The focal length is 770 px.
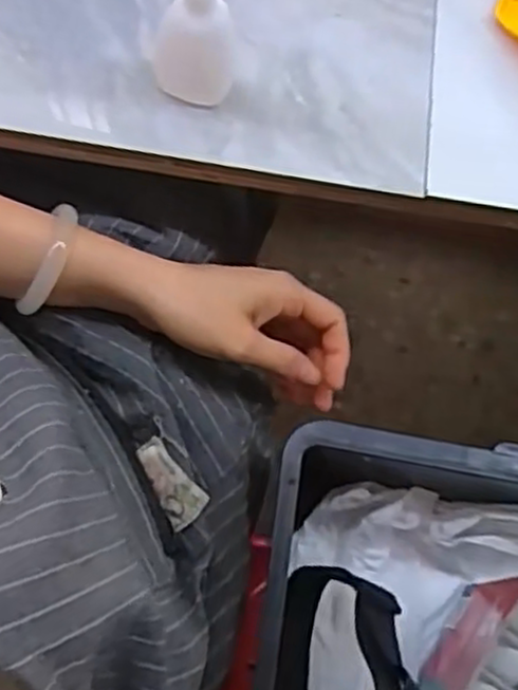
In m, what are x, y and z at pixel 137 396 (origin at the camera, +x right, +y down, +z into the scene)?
(-0.071, 0.029, 0.444)

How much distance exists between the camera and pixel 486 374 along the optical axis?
1229 millimetres

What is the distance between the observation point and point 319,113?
43.9 centimetres

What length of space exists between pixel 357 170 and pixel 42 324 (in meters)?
0.203

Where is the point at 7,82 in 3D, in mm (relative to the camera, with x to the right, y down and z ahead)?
(-146, -153, 424)

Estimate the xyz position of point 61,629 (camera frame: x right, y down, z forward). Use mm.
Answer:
(-74, 105, 288)

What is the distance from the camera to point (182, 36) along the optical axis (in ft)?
1.280

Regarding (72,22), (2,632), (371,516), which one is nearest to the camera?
(2,632)

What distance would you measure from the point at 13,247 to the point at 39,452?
132 mm

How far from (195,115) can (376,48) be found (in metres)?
0.122

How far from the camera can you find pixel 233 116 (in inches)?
17.11

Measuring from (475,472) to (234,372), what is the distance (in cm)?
15.5

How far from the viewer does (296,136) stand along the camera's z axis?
43.4 cm

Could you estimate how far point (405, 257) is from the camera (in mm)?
1267

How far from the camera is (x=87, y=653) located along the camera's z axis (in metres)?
0.306

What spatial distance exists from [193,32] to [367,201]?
0.133 metres

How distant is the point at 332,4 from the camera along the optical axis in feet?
1.555

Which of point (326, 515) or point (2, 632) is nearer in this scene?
point (2, 632)

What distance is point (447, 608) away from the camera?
54.2cm

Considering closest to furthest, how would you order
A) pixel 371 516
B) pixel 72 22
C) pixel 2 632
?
pixel 2 632
pixel 72 22
pixel 371 516

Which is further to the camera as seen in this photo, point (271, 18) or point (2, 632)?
point (271, 18)

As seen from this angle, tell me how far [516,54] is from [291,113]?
0.462 ft

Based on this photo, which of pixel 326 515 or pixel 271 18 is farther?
pixel 326 515
